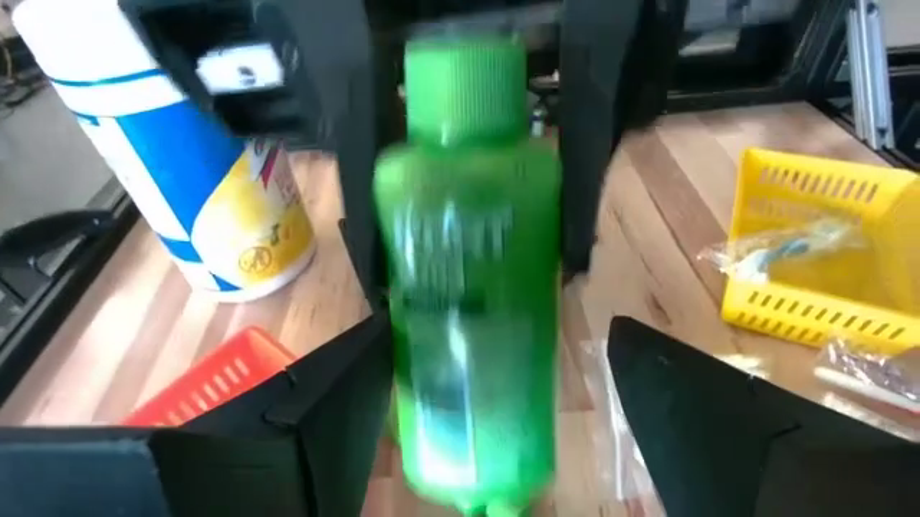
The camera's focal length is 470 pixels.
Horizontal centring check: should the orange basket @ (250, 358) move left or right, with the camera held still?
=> right
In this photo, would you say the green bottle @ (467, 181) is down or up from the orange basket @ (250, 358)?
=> up
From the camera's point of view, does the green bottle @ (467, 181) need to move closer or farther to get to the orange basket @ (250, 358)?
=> farther
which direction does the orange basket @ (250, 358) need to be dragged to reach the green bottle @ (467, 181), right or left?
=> right
